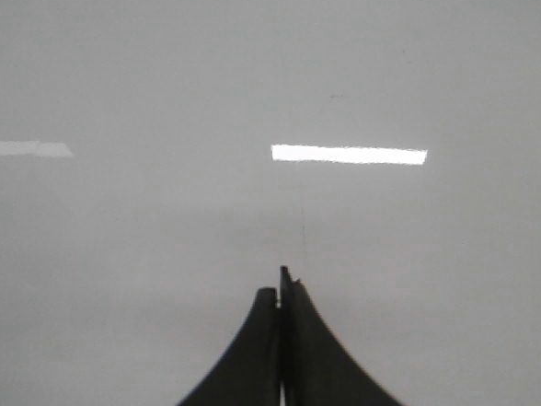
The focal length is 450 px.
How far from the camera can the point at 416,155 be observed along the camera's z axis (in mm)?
312

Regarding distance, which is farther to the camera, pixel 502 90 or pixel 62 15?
pixel 62 15

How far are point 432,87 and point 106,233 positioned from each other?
0.253 metres

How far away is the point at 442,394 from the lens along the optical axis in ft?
1.069

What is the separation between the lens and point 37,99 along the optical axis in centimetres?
33.5

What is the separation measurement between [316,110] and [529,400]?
25.5 centimetres

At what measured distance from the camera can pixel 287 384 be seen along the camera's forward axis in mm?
92

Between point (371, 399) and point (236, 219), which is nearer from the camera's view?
point (371, 399)

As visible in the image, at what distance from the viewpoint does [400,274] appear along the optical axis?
31.9 centimetres

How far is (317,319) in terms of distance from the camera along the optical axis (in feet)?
0.308

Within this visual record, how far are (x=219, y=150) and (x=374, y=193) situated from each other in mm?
114

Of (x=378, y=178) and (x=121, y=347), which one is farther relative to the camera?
(x=121, y=347)

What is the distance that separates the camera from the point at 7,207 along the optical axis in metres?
0.341

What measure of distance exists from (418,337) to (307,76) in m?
0.199

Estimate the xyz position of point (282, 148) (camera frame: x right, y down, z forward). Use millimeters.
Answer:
(9, -38, 319)

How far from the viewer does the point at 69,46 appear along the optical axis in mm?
330

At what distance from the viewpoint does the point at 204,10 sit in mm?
320

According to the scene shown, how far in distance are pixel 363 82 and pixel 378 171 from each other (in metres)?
0.063

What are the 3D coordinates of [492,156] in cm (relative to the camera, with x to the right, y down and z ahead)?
(15.1, -3.1, 30.9)

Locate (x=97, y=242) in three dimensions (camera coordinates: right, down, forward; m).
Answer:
(-0.126, 0.029, 0.335)

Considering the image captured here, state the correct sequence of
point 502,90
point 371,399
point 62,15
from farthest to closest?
point 62,15
point 502,90
point 371,399

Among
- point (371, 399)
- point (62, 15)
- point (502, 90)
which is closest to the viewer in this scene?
point (371, 399)
